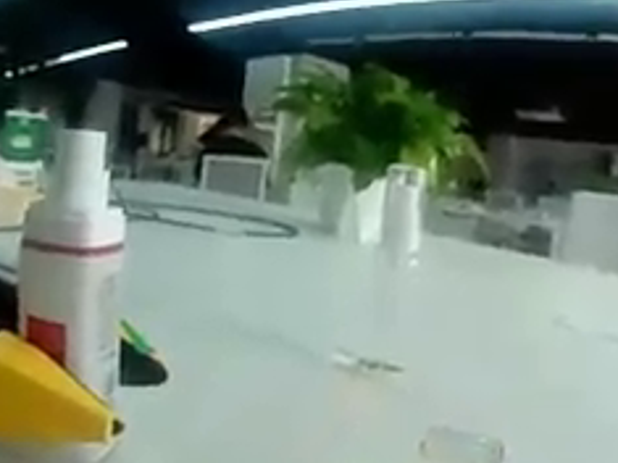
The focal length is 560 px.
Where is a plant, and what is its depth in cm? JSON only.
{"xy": [372, 119], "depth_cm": 91.8}
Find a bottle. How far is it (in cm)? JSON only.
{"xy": [72, 230], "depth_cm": 15.1}
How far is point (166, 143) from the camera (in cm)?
524.5
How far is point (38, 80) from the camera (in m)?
5.132
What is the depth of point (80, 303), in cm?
15.3
